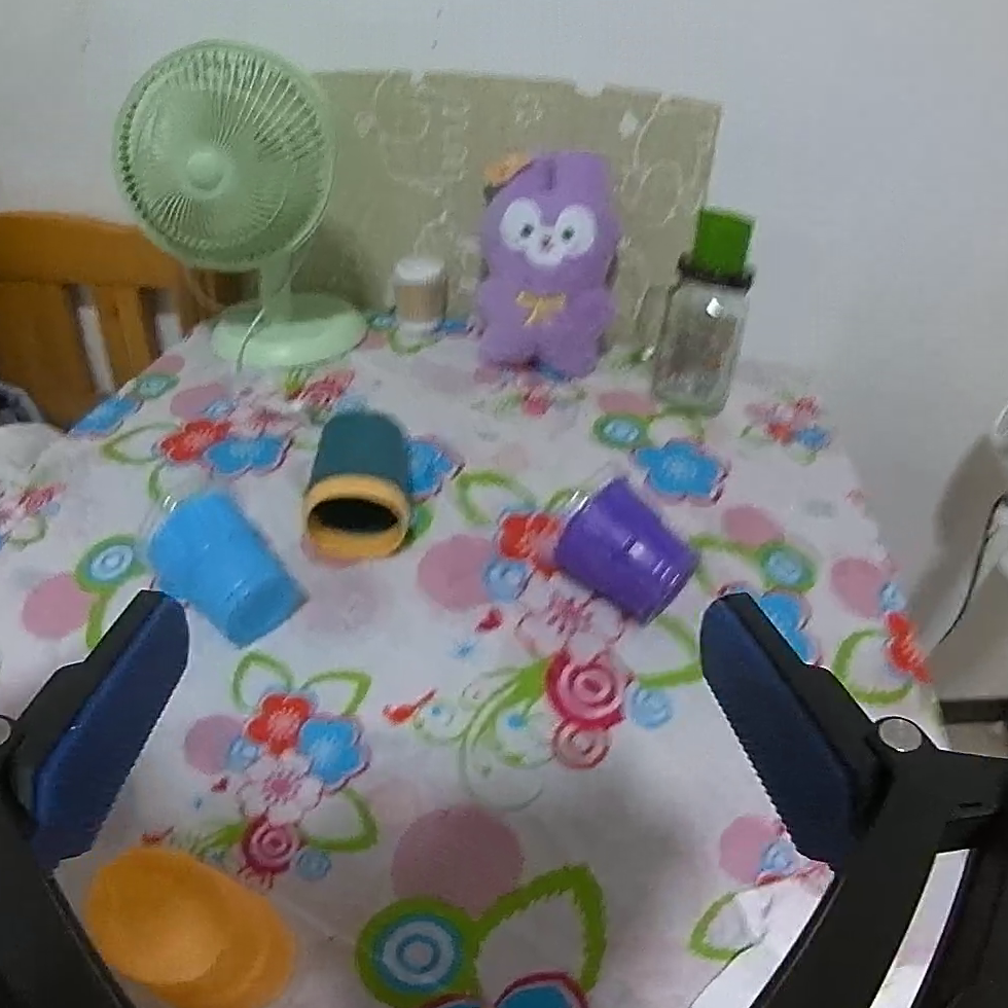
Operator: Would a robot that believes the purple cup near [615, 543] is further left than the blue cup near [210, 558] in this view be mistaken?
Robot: Yes.
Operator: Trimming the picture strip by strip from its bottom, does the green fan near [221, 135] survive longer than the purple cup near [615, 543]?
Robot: Yes.
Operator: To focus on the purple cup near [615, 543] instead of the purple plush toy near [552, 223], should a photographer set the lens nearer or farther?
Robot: Nearer.
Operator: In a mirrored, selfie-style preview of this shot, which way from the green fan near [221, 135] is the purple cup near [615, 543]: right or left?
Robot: Left.
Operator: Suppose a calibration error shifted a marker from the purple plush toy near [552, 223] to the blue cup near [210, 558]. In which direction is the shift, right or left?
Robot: Left.
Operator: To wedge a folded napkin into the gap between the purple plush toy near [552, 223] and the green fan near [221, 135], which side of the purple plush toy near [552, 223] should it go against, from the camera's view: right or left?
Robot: Left.
